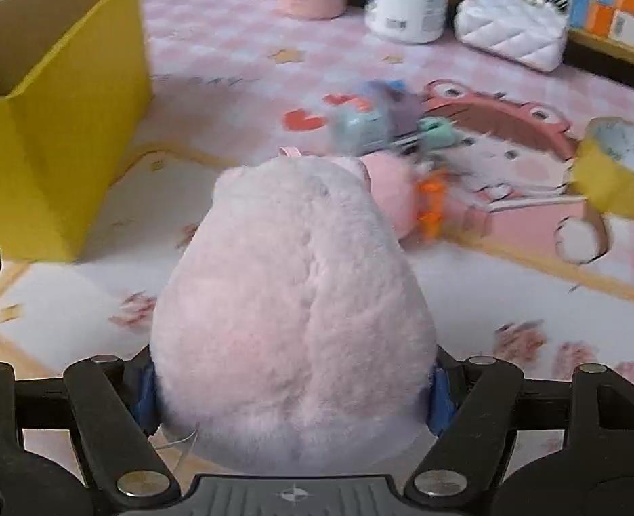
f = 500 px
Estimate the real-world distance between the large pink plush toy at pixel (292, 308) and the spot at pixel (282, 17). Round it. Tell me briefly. Around 55 centimeters, point to point.
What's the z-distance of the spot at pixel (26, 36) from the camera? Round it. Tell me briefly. It's about 37 centimeters away.
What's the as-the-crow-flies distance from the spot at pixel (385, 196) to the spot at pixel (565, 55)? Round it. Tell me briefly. My estimate is 43 centimeters.
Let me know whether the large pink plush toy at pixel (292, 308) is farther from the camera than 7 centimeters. yes
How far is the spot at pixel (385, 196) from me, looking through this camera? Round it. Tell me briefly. The depth is 28 centimeters.
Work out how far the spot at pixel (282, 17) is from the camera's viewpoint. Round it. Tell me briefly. Roughly 56 centimeters.
